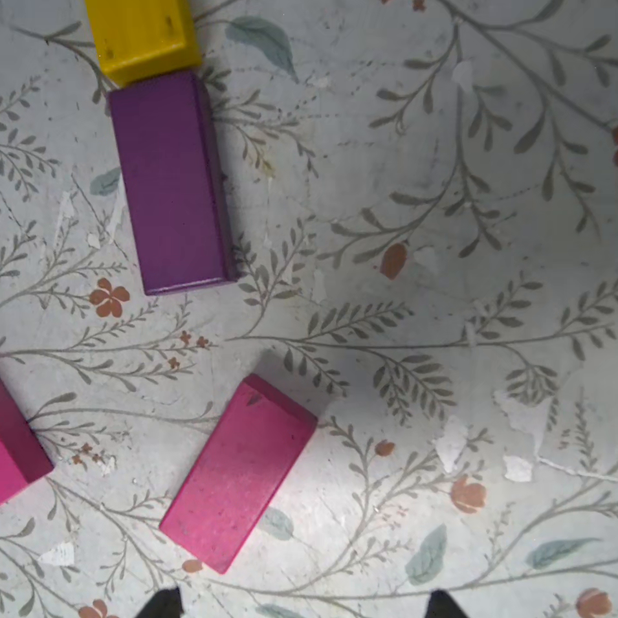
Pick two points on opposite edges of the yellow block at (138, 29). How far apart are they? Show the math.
True size ≈ 3.1 cm
Opposite edges: (93, 39), (192, 18)
Size in pixels = √((192 − 93)² + (39 − 18)²) = 101 px
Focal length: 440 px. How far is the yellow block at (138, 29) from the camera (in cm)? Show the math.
Distance from the camera = focal length × true size / size in pixels = 440 × 3.1 / 101 = 13.5 cm
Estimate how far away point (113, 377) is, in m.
0.164
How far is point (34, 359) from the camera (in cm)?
16.7
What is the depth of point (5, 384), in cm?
17.0
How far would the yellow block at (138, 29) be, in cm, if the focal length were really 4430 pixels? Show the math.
Distance from the camera = focal length × true size / size in pixels = 4430 × 3.1 / 101 = 136.0 cm
